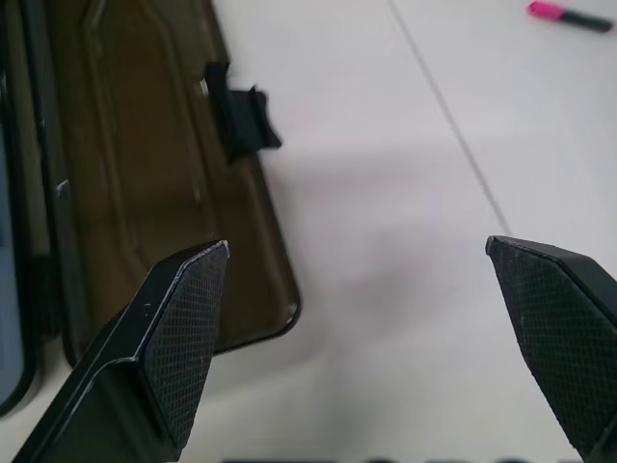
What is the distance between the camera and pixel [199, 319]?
Pixel [199, 319] sits about 0.079 m away.

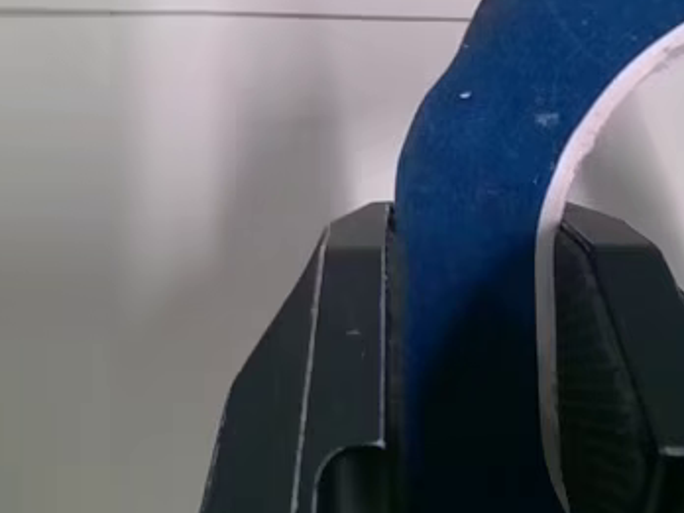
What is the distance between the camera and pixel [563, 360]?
Pixel [563, 360] sits about 0.081 m away.

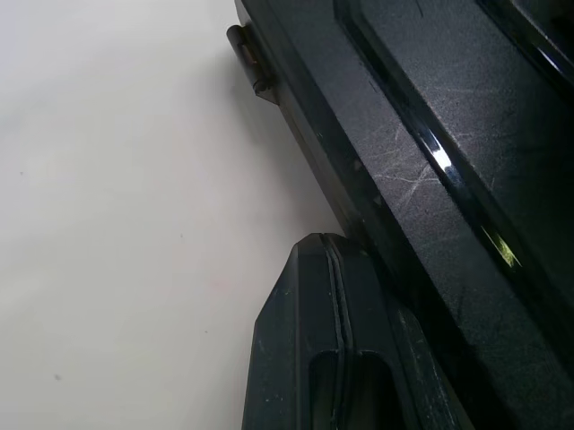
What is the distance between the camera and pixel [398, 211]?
Pixel [398, 211] sits about 0.070 m away.

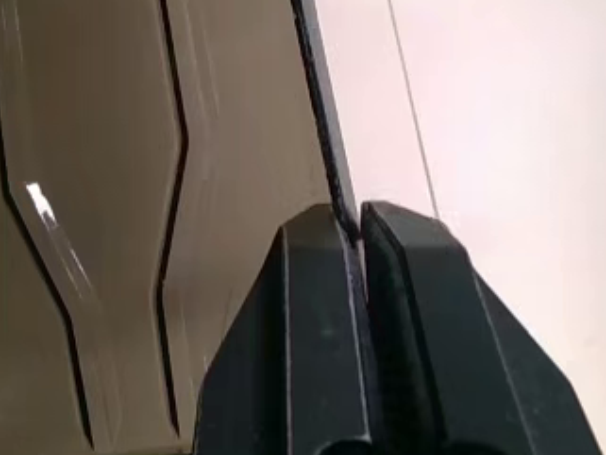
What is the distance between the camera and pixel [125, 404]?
Pixel [125, 404] sits about 0.136 m away.

